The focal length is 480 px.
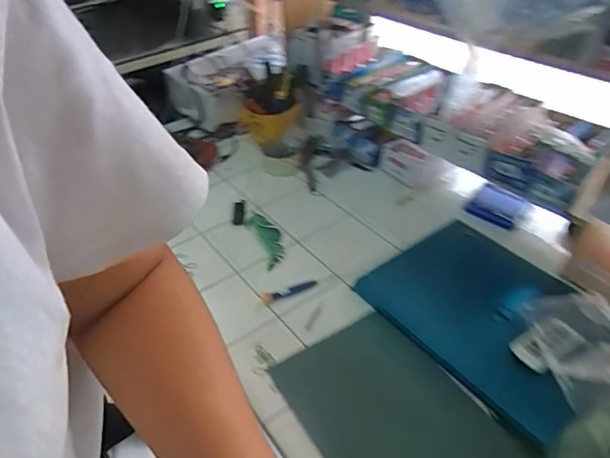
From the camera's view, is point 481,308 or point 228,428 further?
point 481,308

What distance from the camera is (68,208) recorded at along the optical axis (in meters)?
0.218

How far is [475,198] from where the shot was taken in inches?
34.54

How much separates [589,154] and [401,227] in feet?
0.971

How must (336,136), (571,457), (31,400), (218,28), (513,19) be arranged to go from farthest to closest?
(218,28)
(336,136)
(513,19)
(571,457)
(31,400)

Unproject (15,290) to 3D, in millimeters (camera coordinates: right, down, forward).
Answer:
(-108, 23, 176)

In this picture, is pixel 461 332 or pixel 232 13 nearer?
pixel 461 332

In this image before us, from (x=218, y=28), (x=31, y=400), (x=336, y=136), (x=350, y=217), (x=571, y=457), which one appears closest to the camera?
(x=31, y=400)

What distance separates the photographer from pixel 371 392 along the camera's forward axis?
60.2cm

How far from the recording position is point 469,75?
2.869ft

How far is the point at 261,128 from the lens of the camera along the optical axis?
1.018m

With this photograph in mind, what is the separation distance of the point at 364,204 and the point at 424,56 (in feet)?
1.199

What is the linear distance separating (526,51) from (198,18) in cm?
79.9

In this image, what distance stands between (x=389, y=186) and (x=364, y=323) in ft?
1.117

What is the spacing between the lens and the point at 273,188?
36.85 inches

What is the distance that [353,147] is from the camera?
0.967 metres

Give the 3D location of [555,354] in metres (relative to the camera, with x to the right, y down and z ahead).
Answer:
(0.298, 0.148, 0.585)

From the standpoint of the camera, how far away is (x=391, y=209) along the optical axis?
870mm

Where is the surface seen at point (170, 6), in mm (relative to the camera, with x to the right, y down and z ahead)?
(-332, -551, 1158)

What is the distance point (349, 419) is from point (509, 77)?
62.7 centimetres

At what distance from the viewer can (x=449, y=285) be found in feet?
2.348

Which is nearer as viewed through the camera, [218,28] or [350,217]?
[350,217]

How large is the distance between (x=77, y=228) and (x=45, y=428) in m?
0.088
